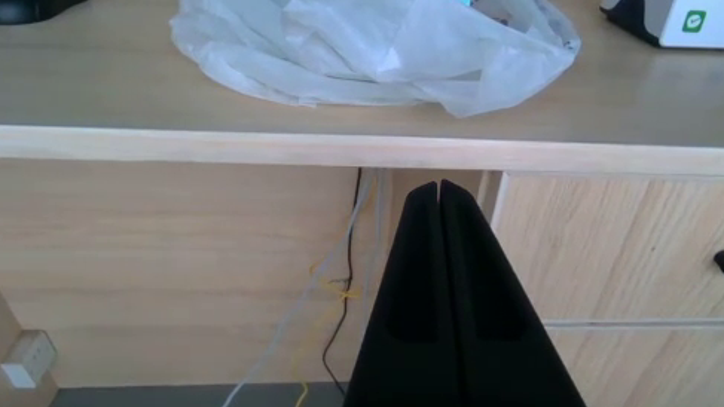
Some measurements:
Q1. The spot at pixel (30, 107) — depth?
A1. 0.287 m

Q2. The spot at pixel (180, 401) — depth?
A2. 1.086 m

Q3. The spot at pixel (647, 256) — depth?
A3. 0.324 m

